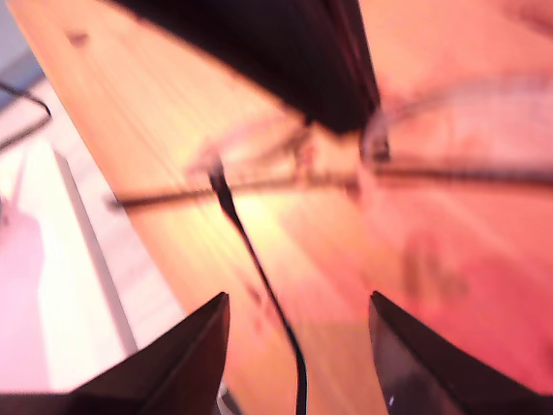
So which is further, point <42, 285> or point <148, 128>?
point <148, 128>
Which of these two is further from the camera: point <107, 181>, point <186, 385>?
point <107, 181>
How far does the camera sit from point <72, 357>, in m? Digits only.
0.303
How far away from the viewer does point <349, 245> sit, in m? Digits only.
0.281
